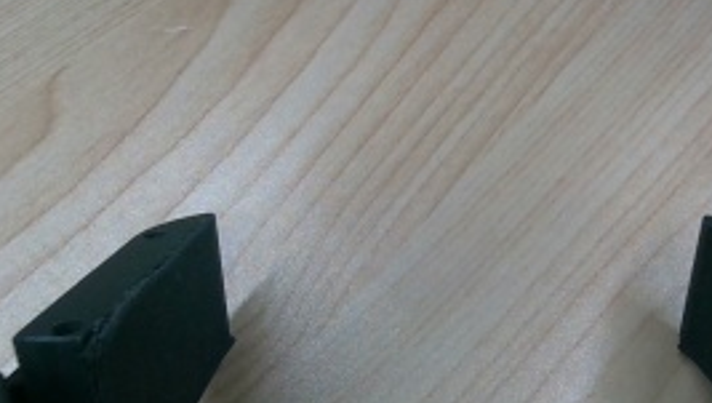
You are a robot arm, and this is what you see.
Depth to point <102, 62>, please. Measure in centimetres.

Roughly 13.8 centimetres.

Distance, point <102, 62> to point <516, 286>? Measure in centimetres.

Roughly 10.4 centimetres.

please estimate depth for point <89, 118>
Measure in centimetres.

Roughly 13.0 centimetres.

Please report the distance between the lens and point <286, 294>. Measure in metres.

Roughly 0.107 metres.

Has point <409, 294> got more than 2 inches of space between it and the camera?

Yes.

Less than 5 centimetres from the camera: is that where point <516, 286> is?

No.

